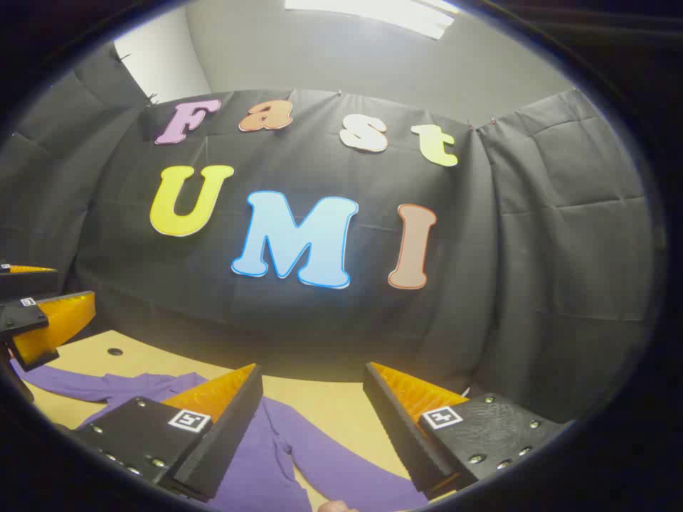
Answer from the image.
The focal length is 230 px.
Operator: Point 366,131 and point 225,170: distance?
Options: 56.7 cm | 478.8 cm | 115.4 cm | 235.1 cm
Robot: 56.7 cm
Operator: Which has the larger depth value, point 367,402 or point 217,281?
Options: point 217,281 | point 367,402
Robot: point 217,281
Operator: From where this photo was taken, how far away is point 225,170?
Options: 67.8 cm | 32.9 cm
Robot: 67.8 cm
